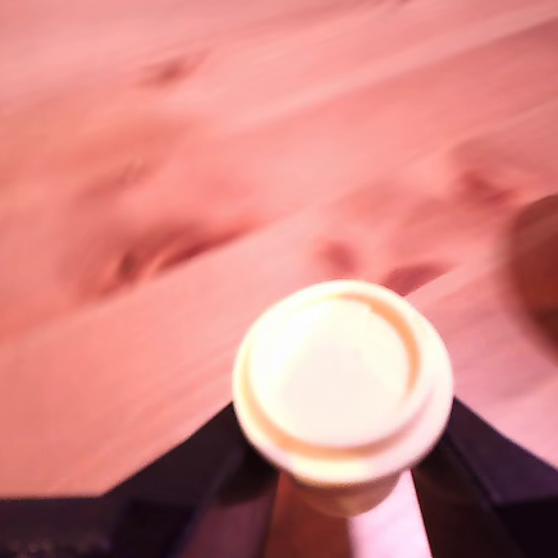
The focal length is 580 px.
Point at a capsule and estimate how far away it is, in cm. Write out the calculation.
Location: (343, 380)
Edges: (269, 460), (417, 312)
Apparent size = √((417 - 269)² + (460 - 312)²) = 209 px
True size ≈ 3.1 cm
Distance = focal length · true size / apparent size = 580 · 3.1 / 209 = 8.6 cm
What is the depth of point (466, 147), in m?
0.228
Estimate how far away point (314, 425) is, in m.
0.078
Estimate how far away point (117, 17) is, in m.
0.247
